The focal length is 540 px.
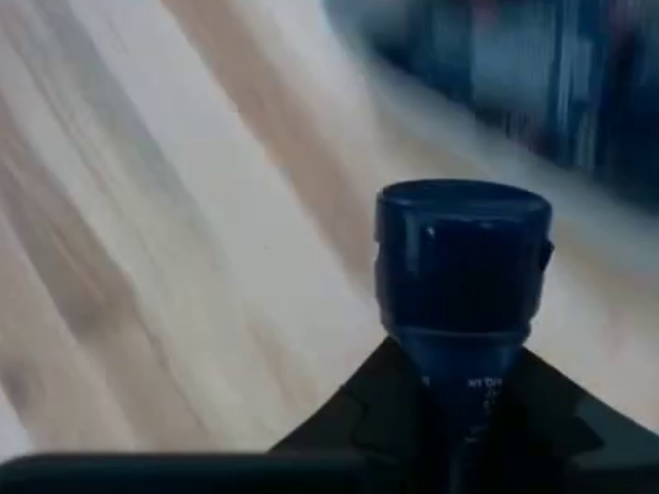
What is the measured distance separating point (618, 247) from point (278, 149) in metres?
0.176

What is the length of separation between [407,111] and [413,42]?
1.30 inches

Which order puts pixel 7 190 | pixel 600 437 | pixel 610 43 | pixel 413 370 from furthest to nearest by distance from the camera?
1. pixel 7 190
2. pixel 610 43
3. pixel 413 370
4. pixel 600 437

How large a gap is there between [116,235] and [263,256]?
0.082 meters

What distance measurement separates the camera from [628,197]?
0.771 feet

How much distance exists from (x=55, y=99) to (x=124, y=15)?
2.42 inches

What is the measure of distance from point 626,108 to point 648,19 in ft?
0.131

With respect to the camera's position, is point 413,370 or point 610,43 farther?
point 610,43

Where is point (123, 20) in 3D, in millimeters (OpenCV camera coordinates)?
(-115, -128, 320)

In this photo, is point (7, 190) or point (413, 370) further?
point (7, 190)

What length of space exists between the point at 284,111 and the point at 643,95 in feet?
0.578

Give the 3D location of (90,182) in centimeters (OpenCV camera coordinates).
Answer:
(-12.7, -3.4, 30.5)

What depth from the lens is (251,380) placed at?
0.265m

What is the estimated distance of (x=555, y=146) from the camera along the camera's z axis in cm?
24.2

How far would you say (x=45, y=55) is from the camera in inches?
12.87

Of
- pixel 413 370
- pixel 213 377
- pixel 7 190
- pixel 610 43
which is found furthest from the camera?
pixel 7 190

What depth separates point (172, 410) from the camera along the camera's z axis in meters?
0.271

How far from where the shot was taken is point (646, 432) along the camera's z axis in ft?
0.195

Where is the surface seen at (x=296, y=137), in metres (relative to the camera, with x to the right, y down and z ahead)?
(-0.016, -0.057, 0.283)

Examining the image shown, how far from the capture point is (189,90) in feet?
0.992

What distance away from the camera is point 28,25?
33.3cm

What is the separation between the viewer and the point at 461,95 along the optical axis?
0.824 ft

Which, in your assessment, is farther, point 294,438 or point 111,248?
point 111,248
